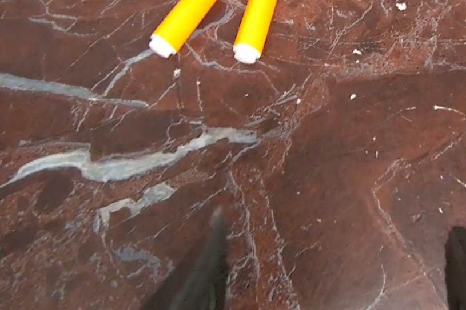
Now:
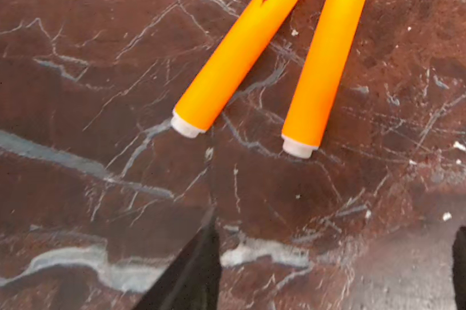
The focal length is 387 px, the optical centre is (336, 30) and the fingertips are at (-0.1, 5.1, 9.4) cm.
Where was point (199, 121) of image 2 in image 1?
[173, 42]
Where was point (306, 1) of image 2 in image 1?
out of view
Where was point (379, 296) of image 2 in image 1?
[310, 155]
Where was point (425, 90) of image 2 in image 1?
[331, 19]
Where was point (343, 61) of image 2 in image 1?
[275, 0]
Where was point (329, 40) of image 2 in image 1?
out of view
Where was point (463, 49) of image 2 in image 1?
out of view
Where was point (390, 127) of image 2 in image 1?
[309, 43]
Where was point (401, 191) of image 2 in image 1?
[320, 83]
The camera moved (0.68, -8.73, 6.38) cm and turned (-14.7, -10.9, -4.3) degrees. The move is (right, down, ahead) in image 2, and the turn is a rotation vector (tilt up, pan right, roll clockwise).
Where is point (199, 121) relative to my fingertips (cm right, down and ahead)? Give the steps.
In image 1: (173, 42)
Lens distortion: small
With the camera's turn undone = (173, 42) rotated by (14.7, 10.9, 4.3) degrees = (254, -66)
Shift in y = -66 − 121 = -187 px
Pixels from centre = -66 − 30 = -96 px
Depth = (focal length × move down − pixels from centre × move ahead) ÷ shift = (387 × (-8.73) − (-96) × 6.38) ÷ (-187) = (-3378.51 − (-612.48)) ÷ (-187) = -2766.03 ÷ (-187) = 14.8 cm
Right of the camera ≈ -5.3 cm
Down from the camera ≈ 3.3 cm
Offset = (right, down, depth) − fingertips = (-5.3, 3.3, 14.8) − (-0.1, 5.1, 9.4) = (-5.2, -1.8, 5.4) cm
Between the fingers? no
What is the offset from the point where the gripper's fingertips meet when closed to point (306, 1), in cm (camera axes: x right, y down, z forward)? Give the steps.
In image 1: out of view, so can't triangulate
Depth by eye ≈ 16.8 cm
Right of the camera = (x − centre x) × depth ÷ focal length = (306 − 336) × 16.8 ÷ 387 = -1.3 cm
Down from the camera = (y − centre y) × depth ÷ focal length = (1 − 30) × 16.8 ÷ 387 = -1.3 cm
Offset = (right, down, depth) − fingertips = (-1.3, -1.3, 16.8) − (-0.1, 5.1, 9.4) = (-1.2, -6.4, 7.4) cm
Between the fingers? no
